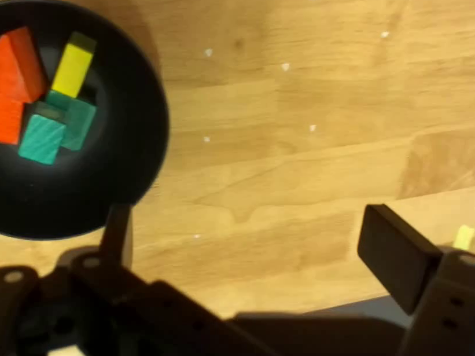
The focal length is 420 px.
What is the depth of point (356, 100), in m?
0.403
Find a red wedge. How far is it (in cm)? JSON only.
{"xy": [2, 69], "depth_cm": 27.7}
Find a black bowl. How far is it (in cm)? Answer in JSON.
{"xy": [115, 164], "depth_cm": 35.2}
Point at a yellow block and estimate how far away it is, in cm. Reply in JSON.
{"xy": [74, 69], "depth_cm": 29.9}
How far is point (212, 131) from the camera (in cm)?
38.5
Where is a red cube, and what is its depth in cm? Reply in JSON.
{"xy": [0, 118], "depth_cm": 29.8}
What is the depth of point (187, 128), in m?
0.378
